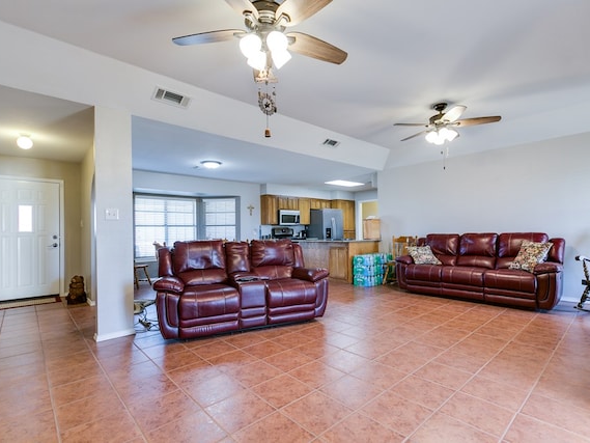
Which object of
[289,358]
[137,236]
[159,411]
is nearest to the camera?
[159,411]

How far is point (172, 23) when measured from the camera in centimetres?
245

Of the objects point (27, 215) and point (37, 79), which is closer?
point (37, 79)

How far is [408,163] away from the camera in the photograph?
20.3ft

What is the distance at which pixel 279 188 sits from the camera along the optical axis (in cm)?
829

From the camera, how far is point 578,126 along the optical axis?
423cm

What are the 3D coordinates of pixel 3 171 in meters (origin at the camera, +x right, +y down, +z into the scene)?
(-4.56, -0.78, 4.84)

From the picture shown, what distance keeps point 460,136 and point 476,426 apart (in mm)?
4716

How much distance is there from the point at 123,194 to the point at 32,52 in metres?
1.38

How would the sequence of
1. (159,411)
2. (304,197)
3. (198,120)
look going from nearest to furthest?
1. (159,411)
2. (198,120)
3. (304,197)

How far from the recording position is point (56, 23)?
2.44 metres

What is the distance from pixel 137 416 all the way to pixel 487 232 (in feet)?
17.6

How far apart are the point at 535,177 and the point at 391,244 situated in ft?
8.92

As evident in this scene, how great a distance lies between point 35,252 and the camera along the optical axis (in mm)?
5060

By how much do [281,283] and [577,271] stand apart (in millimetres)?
4248

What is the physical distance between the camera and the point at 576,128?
14.0 ft

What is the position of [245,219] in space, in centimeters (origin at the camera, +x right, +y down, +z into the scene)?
(-128, -5, 786)

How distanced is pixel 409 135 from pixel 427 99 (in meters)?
1.53

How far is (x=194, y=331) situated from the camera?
302 cm

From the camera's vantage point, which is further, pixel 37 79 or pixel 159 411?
pixel 37 79

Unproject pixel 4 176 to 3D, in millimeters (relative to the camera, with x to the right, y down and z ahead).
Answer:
(-4524, -695, 4818)

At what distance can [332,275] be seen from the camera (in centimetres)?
642

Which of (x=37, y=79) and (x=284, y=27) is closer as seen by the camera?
(x=284, y=27)
